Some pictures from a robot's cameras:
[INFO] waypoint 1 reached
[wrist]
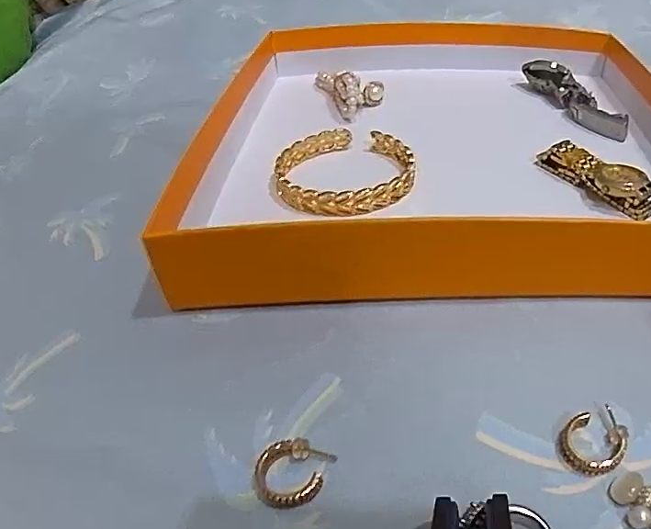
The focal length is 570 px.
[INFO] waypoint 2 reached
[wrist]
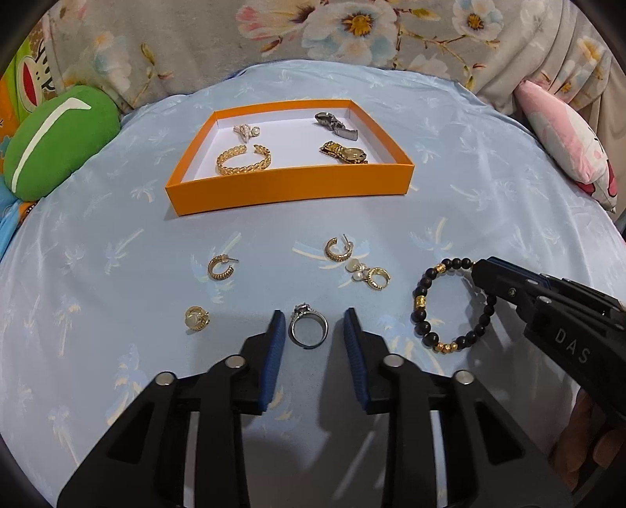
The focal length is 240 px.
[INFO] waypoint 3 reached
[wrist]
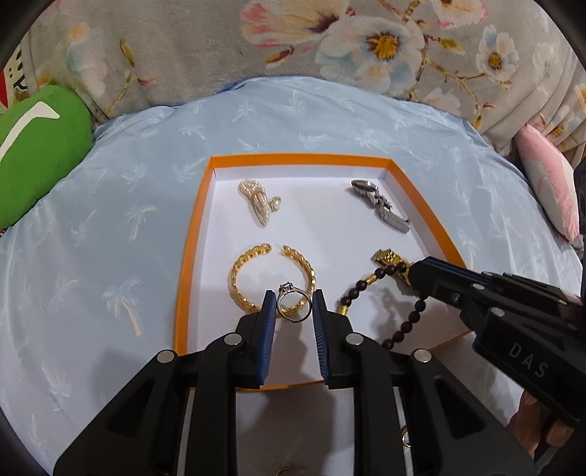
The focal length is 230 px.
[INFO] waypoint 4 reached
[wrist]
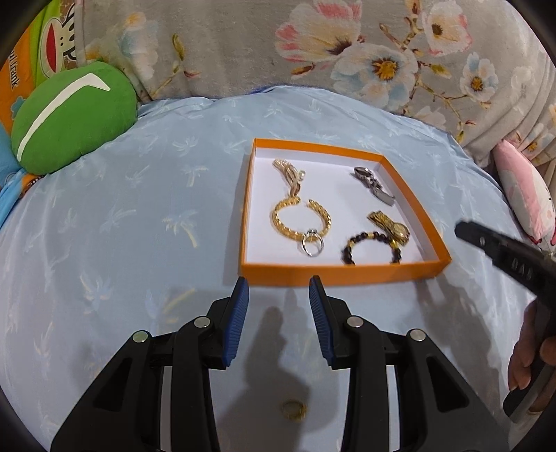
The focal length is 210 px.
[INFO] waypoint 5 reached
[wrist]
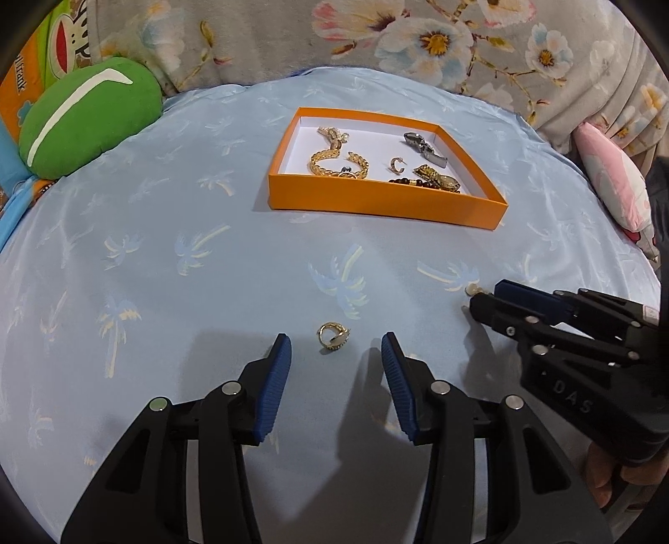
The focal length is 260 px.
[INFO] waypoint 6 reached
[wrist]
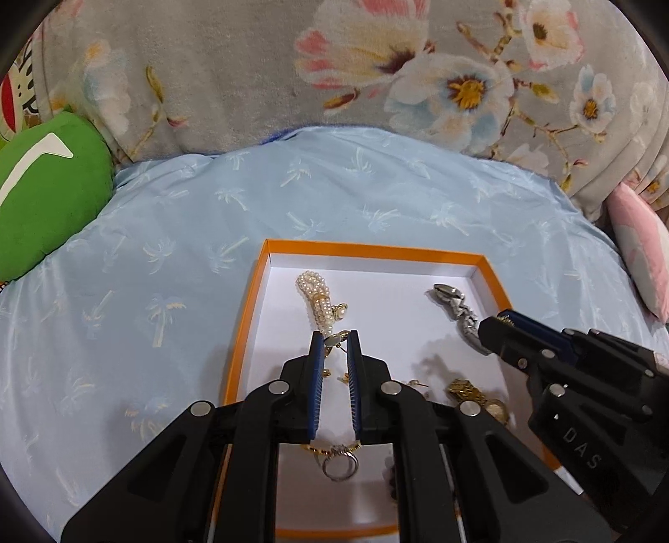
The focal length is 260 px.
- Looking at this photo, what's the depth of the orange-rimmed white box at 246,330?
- 15.9 centimetres
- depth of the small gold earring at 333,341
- 16.9 centimetres
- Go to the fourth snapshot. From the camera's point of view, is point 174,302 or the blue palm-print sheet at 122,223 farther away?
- The blue palm-print sheet at 122,223
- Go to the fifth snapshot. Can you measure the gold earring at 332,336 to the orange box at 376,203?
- 10.9 centimetres
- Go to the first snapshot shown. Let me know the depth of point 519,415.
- 14.1 centimetres
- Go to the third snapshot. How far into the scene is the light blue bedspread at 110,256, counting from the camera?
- 15.8 centimetres
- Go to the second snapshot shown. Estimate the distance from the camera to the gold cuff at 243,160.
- 24.3 centimetres
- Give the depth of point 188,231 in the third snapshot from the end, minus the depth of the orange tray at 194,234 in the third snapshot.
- 4.3 centimetres
